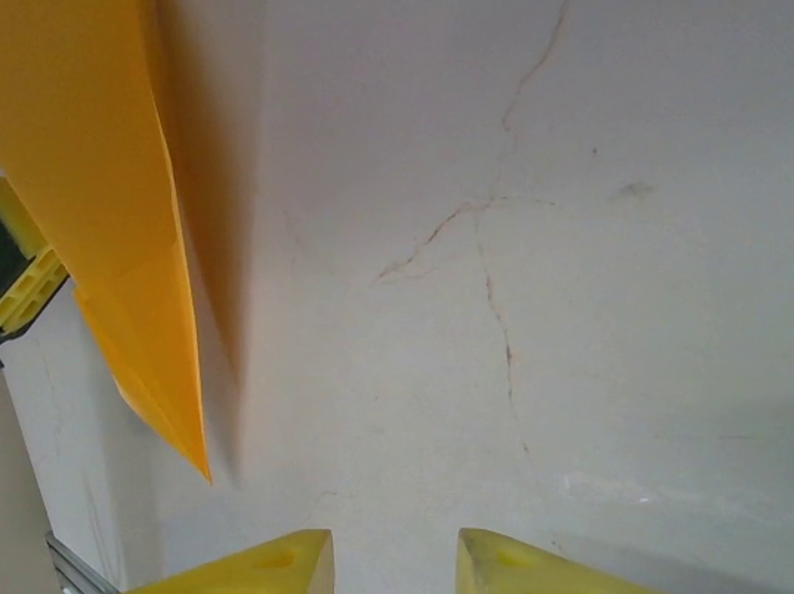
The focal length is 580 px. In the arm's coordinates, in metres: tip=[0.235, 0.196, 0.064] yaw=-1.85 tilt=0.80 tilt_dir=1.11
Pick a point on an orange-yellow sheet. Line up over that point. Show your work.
Orange-yellow sheet: pixel (51, 76)
Where the gripper would land: (568, 444)
Offset right in the image ≈ -0.170 m
Offset up in the image ≈ 0.086 m
Image right, in the arm's axes = (cos(yaw), sin(yaw)) = (cos(-1.85), sin(-1.85)) = (-0.276, -0.961)
Image up, in the arm's axes = (-sin(yaw), cos(yaw)) = (0.961, -0.276)
Move = offset right * image right + offset up * image up = -0.170 * (-0.276, -0.961) + 0.086 * (0.961, -0.276) = (0.130, 0.140) m
Goal = tip + move = (0.235, 0.196) + (0.130, 0.140) = (0.365, 0.336) m
Distance to move = sqrt(0.130^2 + 0.140^2) = 0.191 m
Lined up before the move (within 0.02 m)? 0.191 >= 0.02, so no
